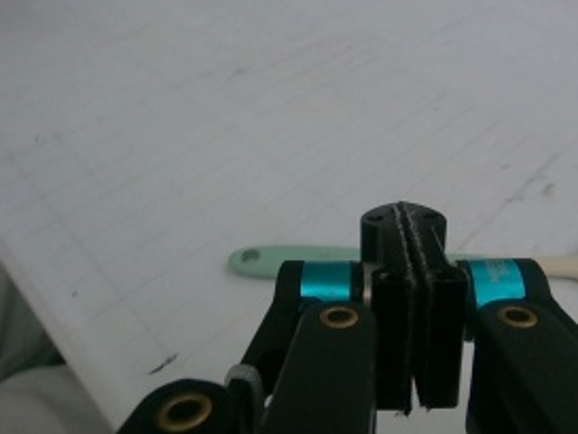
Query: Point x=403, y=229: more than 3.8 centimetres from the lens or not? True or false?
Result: true
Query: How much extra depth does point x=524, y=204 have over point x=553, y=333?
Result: 15.3 centimetres
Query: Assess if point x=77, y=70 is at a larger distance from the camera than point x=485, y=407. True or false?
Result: true
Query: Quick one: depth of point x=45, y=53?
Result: 32.8 centimetres
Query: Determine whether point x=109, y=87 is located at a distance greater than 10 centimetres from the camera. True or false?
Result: true
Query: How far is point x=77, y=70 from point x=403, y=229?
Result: 28.6 centimetres
